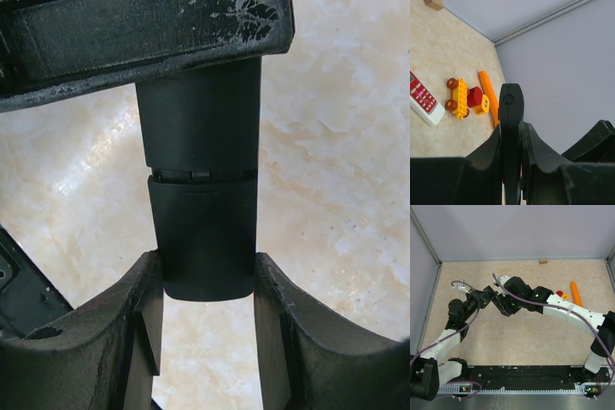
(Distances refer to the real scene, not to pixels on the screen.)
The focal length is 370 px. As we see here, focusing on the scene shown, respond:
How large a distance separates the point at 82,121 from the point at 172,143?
28.3 centimetres

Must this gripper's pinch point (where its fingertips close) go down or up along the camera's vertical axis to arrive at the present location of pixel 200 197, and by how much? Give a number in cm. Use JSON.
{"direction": "up", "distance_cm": 2.4}

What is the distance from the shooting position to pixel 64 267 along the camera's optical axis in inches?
15.18

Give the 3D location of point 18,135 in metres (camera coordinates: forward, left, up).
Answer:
(0.384, 0.191, 0.071)

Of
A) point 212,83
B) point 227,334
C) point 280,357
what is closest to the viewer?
point 280,357

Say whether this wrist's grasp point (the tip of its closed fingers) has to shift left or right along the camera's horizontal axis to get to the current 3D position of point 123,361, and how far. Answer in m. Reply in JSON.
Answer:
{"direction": "left", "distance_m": 0.018}

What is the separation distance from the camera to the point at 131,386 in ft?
0.26

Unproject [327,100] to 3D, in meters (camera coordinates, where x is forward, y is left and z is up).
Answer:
(0.321, -0.108, 0.092)

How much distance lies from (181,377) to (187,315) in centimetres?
6.5

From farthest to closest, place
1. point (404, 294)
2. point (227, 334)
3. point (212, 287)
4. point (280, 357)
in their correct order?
1. point (227, 334)
2. point (404, 294)
3. point (212, 287)
4. point (280, 357)

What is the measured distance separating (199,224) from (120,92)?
0.880 ft

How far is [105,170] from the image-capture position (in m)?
0.37

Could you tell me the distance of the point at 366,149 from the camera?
0.32 m

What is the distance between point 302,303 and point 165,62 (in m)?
0.07

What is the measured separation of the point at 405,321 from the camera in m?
0.32

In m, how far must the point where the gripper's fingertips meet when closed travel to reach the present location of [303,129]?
0.22

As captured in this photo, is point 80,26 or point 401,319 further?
point 401,319

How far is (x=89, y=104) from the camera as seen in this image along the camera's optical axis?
0.37 metres

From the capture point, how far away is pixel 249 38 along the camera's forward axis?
0.09 m

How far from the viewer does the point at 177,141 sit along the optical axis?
11.5 cm

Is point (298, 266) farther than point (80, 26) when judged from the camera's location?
Yes

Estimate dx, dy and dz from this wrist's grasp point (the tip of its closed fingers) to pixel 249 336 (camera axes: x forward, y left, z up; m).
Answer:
(0.203, -0.041, -0.104)

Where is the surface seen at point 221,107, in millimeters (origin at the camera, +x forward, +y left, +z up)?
(109, -5, 29)

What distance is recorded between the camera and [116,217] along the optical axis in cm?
37.0

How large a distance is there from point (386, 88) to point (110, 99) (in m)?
0.25

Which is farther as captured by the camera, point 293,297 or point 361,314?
point 361,314

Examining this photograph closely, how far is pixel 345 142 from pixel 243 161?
0.23m
